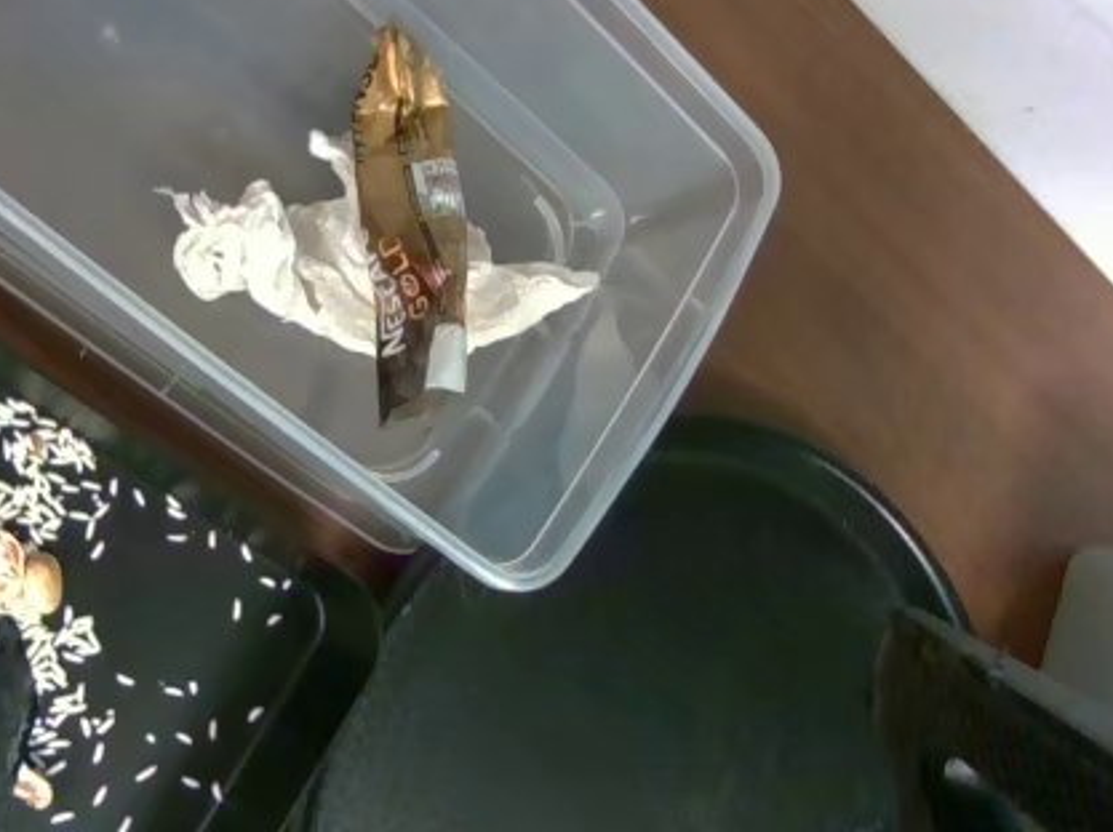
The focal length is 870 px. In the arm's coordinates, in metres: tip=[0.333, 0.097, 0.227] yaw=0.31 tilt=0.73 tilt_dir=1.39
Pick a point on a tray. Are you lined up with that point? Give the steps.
Tray: at (228, 617)
Going straight down, the gripper lands at: (199, 551)
Error right in the image ~ 0.011 m
Error up in the image ~ -0.024 m
Image right, in the arm's axes = (cos(yaw), sin(yaw)) = (cos(0.31), sin(0.31)) = (0.952, 0.305)
Image up, in the arm's axes = (-sin(yaw), cos(yaw)) = (-0.305, 0.952)
Move = error right * image right + error up * image up = 0.011 * (0.952, 0.305) + (-0.024) * (-0.305, 0.952) = (0.018, -0.019) m
New position = tip + move = (0.333, 0.097) + (0.018, -0.019) = (0.351, 0.078) m
Length of the move = sqrt(0.018**2 + (-0.019)**2) = 0.026 m
Lined up (within 0.02 m)? 0.026 >= 0.02, so no
